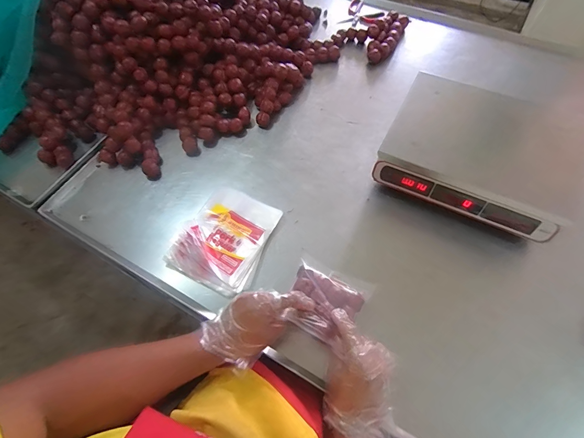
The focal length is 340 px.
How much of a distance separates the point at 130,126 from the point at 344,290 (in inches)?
22.72

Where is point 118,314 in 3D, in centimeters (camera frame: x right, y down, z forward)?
(-71.2, 39.1, 138.6)

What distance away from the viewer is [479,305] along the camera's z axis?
65.3cm

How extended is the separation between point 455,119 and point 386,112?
0.194 m

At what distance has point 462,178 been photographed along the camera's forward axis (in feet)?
2.122

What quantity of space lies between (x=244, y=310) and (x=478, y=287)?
1.487 feet

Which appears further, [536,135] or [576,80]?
[576,80]

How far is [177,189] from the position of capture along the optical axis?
747 millimetres

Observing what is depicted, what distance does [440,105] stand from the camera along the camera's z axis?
707 millimetres

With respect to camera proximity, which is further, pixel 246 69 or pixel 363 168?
pixel 246 69

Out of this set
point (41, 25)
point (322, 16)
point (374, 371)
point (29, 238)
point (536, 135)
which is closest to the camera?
point (374, 371)

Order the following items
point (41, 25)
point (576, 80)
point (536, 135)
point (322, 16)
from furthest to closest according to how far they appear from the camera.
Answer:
point (322, 16), point (576, 80), point (41, 25), point (536, 135)

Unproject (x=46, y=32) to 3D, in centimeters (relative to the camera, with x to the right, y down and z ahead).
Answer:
(-55.9, -42.4, 77.1)

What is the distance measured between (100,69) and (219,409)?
2.481 feet

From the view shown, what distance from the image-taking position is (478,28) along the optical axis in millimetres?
1024

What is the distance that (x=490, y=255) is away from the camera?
67.7 centimetres

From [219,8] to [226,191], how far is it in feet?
1.654

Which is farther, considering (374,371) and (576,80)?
(576,80)

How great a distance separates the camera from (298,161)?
774 millimetres

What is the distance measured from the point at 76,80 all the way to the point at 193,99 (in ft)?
1.017

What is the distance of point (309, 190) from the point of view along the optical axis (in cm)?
73.8

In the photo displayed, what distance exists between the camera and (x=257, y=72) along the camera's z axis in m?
0.859

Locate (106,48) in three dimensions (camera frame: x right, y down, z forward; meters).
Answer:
(-0.425, -0.390, 0.775)
